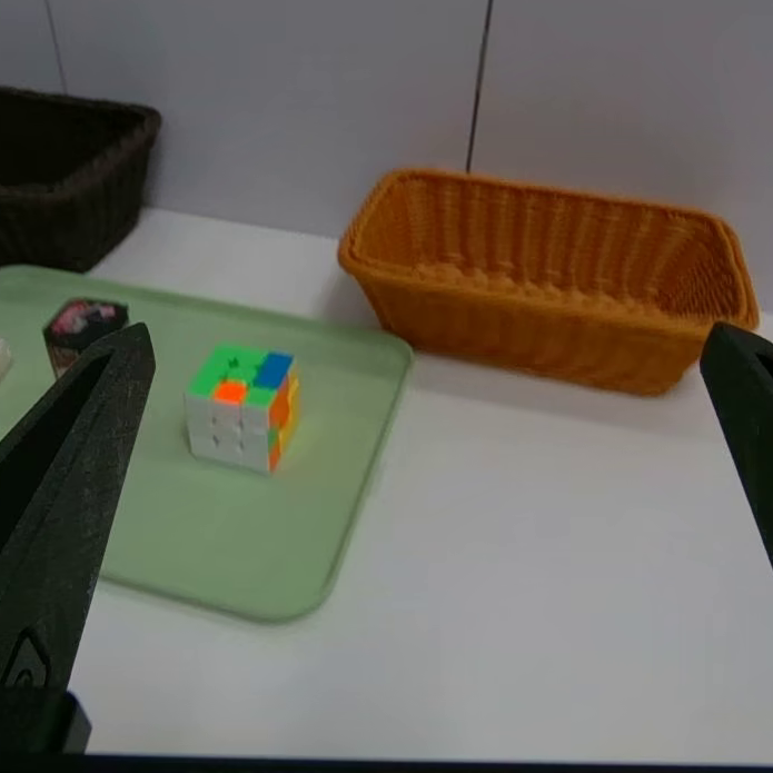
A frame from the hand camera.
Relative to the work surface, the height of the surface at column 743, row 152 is 136 millimetres.
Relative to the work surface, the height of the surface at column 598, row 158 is 114 millimetres.
